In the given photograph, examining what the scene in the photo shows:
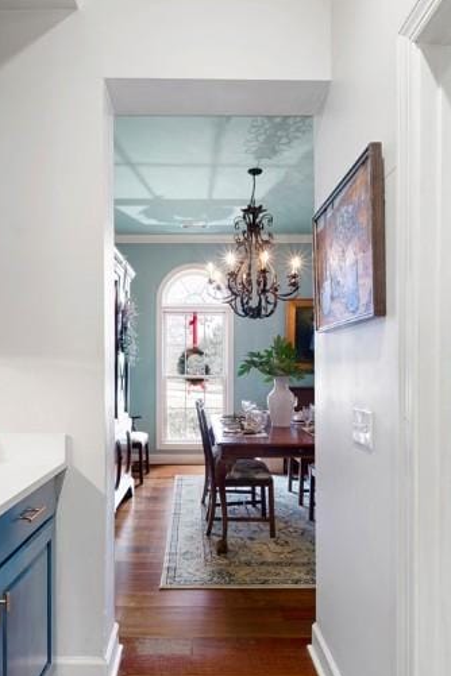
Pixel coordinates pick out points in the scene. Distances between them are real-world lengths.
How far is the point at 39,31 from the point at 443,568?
239 centimetres

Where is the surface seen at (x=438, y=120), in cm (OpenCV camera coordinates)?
(52, -53, 133)

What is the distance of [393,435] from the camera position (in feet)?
4.65

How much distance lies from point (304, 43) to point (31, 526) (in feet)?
7.09

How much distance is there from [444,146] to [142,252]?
589cm

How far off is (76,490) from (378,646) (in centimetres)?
123

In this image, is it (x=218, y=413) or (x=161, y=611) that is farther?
(x=218, y=413)

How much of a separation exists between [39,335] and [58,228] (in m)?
0.44

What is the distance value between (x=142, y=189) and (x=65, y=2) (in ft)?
10.7

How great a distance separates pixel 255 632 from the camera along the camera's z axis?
2437 millimetres

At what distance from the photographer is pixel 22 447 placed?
1.97 metres

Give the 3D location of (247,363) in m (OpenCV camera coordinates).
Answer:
(0.17, 0.21, 3.99)

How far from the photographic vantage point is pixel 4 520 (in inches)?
56.1

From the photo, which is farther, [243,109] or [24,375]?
[243,109]

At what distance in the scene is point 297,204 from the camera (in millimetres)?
5908

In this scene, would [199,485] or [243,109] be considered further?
[199,485]

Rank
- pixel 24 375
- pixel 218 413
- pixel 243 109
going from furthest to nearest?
pixel 218 413 > pixel 243 109 > pixel 24 375

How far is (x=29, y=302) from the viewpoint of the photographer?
80.7 inches

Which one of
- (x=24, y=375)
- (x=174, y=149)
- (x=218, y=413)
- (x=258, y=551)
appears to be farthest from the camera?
(x=218, y=413)

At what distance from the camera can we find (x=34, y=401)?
6.61ft

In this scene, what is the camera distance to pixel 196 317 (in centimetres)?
702

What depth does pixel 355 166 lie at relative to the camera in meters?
1.69

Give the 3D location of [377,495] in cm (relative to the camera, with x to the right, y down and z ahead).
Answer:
(47, 49, 155)
